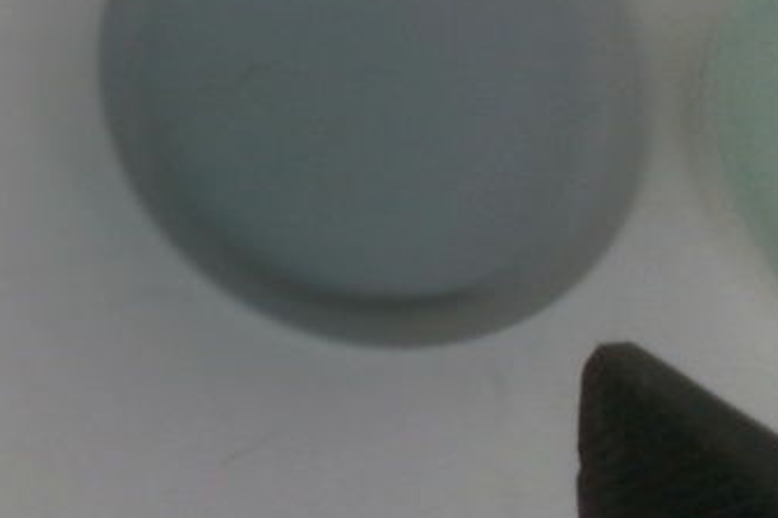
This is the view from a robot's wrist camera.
jaw tips to the grey bowl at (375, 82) forward along the gripper's axis:
23.5 centimetres
L/R of the grey bowl w.r.t. gripper:
right
